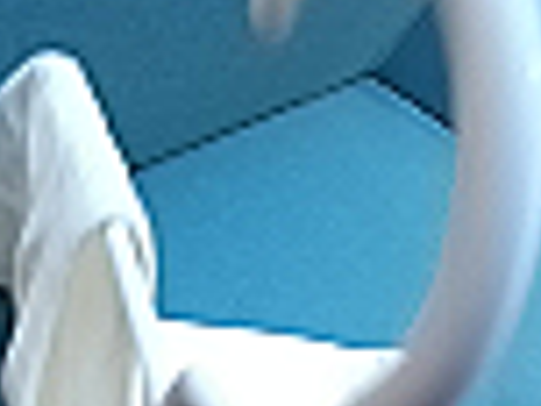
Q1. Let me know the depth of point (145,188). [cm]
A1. ~62.6 cm

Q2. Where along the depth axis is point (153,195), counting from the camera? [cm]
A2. ~62.6 cm

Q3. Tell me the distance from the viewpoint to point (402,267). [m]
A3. ~0.770 m

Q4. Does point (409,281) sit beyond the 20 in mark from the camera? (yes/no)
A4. yes

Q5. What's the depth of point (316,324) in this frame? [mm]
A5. ~655 mm

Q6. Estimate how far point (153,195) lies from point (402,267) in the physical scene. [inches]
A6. ~12.6 in

